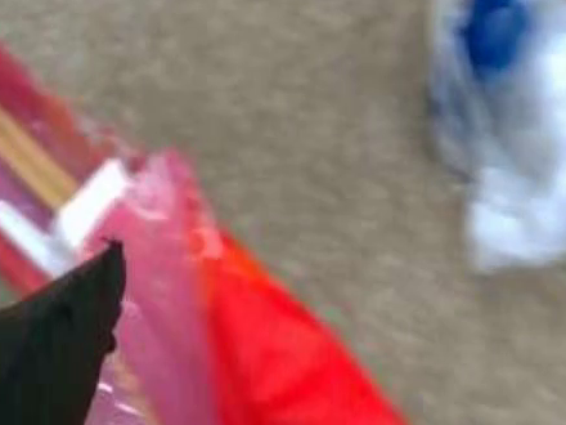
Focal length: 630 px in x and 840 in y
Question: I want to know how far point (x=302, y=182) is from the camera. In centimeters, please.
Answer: 25.7 centimeters

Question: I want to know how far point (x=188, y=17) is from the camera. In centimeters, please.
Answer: 30.0 centimeters

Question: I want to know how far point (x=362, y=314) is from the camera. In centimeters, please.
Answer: 22.5 centimeters

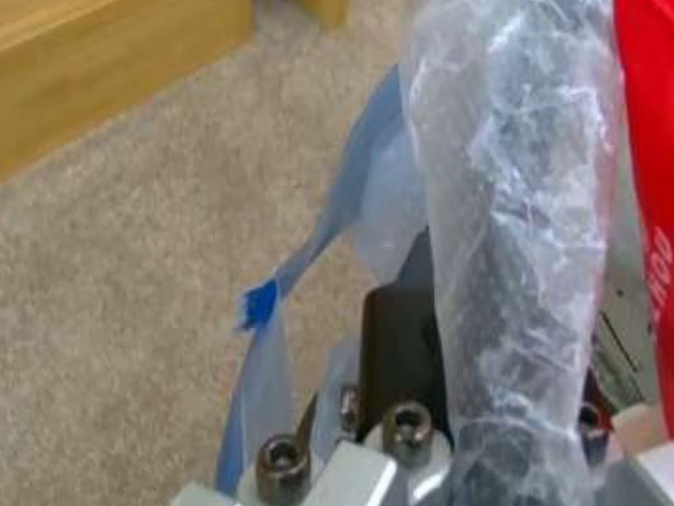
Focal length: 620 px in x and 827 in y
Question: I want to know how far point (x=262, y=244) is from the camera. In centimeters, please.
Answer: 56.4 centimeters

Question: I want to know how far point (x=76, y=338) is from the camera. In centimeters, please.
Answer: 49.7 centimeters

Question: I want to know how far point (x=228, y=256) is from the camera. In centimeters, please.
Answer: 55.4 centimeters

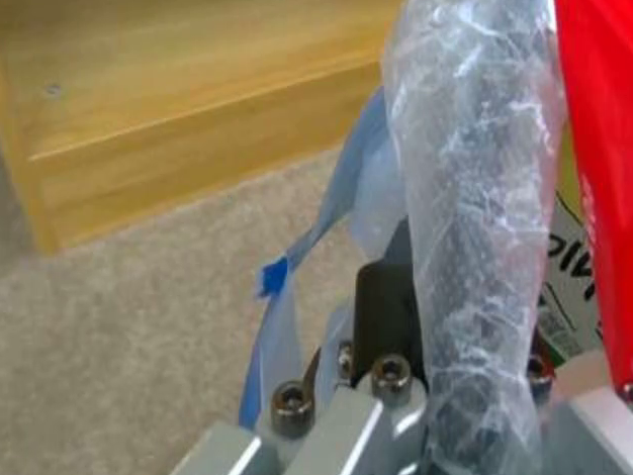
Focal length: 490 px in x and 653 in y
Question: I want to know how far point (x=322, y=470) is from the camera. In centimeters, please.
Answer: 7.8 centimeters

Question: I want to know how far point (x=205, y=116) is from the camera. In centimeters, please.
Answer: 54.4 centimeters

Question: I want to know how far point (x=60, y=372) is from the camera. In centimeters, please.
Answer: 47.1 centimeters

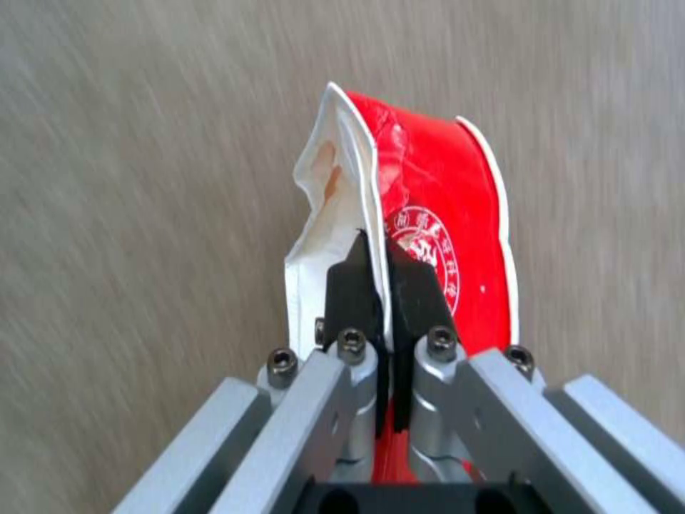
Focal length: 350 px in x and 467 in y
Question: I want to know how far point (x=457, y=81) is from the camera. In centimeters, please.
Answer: 23.5 centimeters

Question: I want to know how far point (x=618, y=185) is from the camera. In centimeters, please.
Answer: 22.0 centimeters

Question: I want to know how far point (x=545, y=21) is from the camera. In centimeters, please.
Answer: 25.7 centimeters

